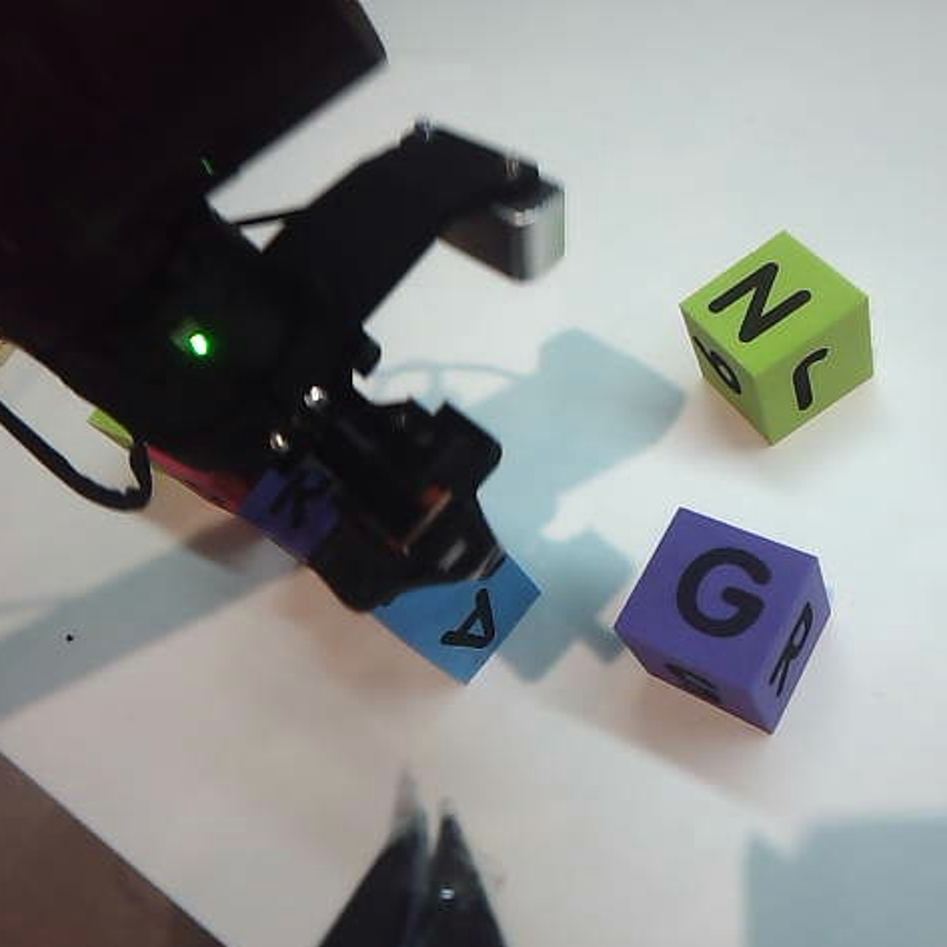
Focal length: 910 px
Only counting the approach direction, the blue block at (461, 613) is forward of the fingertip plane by 214 mm.
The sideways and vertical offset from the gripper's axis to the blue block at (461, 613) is 16 mm to the left and 151 mm down.
